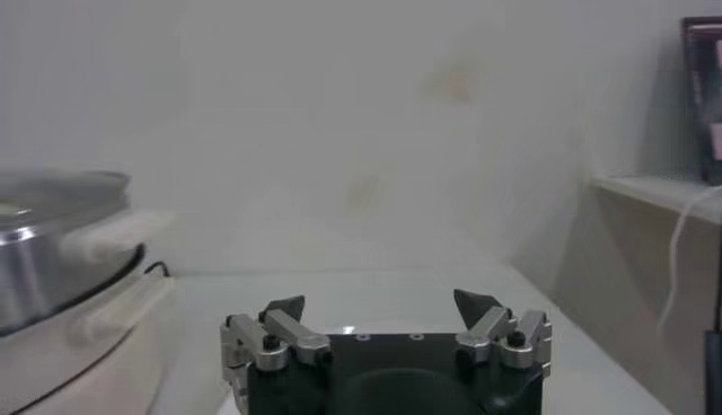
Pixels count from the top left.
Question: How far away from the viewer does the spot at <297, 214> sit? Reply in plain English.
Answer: Close to 64.1 centimeters.

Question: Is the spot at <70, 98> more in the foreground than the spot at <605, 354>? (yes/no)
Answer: No.

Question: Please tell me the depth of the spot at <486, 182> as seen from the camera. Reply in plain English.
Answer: Approximately 64.7 centimeters.

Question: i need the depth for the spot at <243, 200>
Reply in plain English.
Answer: I'd say 62.8 centimeters.

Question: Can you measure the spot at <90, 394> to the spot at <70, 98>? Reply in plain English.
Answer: Just about 49.5 centimeters.

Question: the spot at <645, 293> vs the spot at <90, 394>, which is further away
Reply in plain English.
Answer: The spot at <645, 293>, I'd say.

